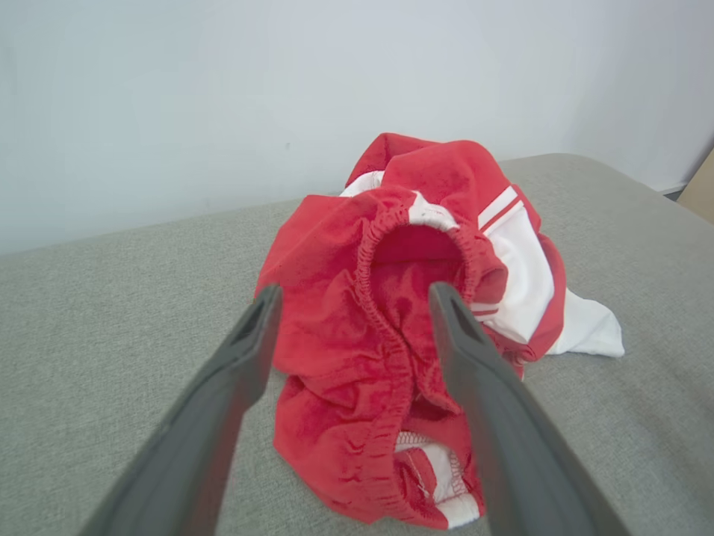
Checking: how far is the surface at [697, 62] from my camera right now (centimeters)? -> 78.9cm
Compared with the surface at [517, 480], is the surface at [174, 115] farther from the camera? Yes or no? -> yes
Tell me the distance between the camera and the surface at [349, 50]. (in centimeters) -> 48.5cm
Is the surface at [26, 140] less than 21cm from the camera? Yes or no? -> no
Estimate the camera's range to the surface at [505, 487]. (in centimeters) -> 6.3cm
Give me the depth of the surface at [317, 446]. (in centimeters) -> 17.9cm
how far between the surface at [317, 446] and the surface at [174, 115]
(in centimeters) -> 43.3cm
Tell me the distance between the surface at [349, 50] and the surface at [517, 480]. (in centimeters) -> 53.6cm
